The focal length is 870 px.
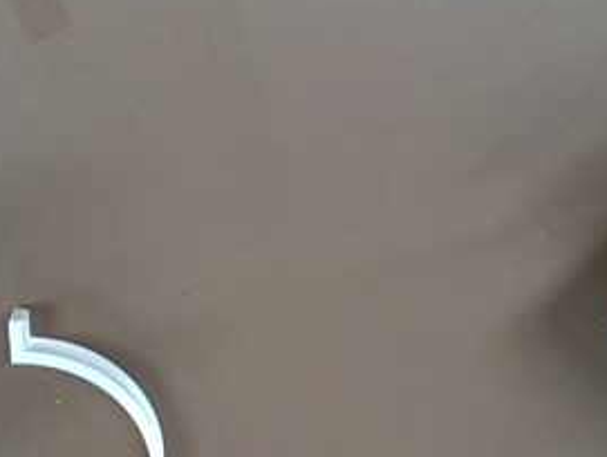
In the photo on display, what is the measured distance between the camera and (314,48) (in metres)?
0.48

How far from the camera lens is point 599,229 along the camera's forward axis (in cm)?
53.2

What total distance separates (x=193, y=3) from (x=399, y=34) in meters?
0.11

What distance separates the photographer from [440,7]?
1.590 ft

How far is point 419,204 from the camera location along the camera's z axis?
0.51 m

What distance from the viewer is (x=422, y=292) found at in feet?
1.72

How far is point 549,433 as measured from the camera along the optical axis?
561 mm

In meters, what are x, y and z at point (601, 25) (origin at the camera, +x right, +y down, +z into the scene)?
(0.169, -0.114, 0.501)

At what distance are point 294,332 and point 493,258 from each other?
0.419 feet

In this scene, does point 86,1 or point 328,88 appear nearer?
point 86,1

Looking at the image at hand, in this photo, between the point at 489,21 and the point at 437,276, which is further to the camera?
the point at 437,276

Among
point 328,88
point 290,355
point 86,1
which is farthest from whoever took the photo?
point 290,355

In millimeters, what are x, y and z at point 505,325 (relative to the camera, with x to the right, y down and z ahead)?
(124, 61, 537)

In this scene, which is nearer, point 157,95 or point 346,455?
point 157,95

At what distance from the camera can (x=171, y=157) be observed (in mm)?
481

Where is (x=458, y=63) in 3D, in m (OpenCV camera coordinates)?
(0.086, -0.092, 0.493)

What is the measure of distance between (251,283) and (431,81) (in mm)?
153

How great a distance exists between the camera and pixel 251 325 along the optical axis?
0.51 metres

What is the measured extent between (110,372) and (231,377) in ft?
0.24

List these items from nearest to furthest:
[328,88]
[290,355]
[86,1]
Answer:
1. [86,1]
2. [328,88]
3. [290,355]

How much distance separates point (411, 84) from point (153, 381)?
0.23 m

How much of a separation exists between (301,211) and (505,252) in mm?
127

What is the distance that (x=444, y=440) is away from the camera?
1.805 ft
